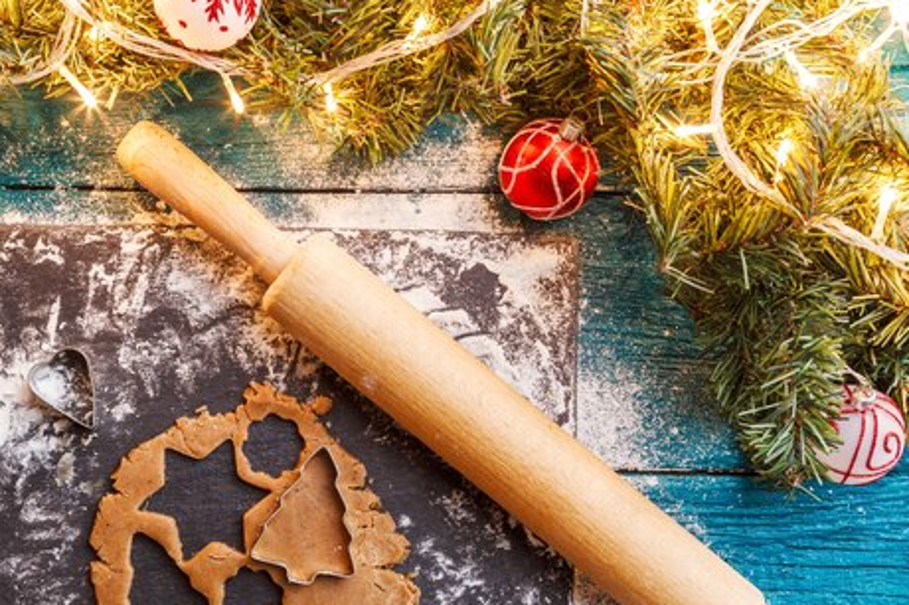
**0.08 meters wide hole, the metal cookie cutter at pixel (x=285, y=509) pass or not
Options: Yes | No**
Yes

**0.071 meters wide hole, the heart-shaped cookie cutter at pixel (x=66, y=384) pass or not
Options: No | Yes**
Yes

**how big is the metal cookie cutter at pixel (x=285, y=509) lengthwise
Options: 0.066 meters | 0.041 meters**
0.066 meters

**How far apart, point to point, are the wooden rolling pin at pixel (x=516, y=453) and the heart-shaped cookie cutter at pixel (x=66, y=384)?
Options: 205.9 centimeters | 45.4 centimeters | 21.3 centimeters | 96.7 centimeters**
21.3 centimeters

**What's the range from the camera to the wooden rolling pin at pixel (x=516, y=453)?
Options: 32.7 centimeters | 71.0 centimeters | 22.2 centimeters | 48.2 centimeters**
71.0 centimeters

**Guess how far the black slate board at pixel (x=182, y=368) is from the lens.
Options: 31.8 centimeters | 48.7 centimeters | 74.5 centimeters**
74.5 centimeters

